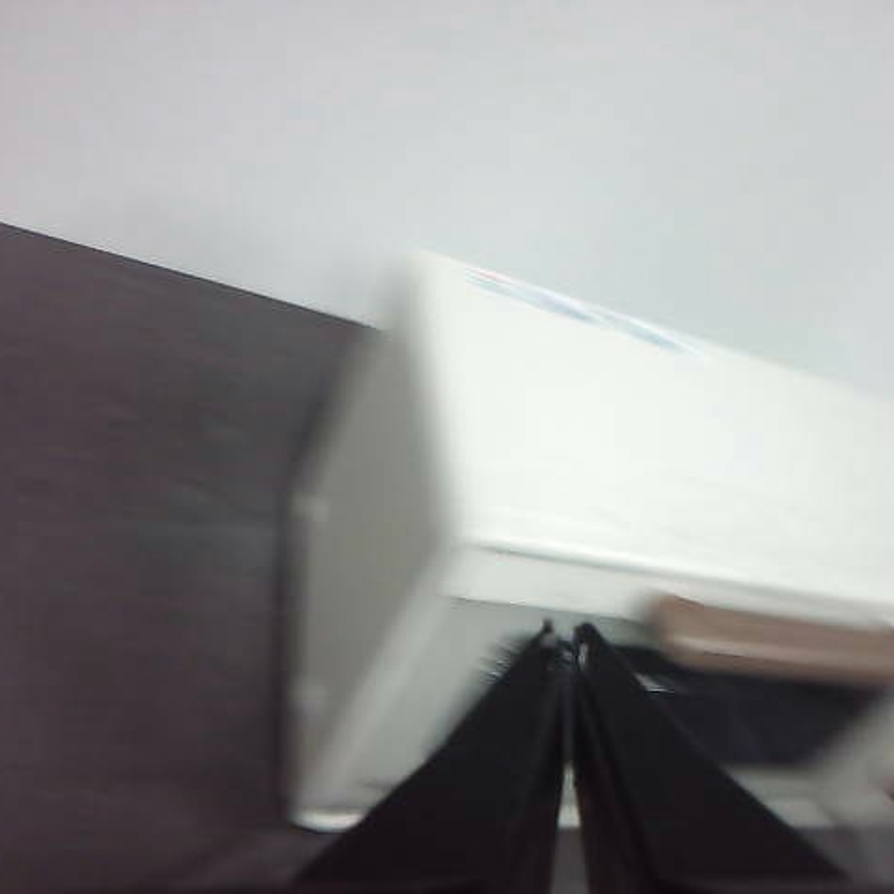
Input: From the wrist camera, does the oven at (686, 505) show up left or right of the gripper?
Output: Right.
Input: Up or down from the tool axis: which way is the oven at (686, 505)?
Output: Down.
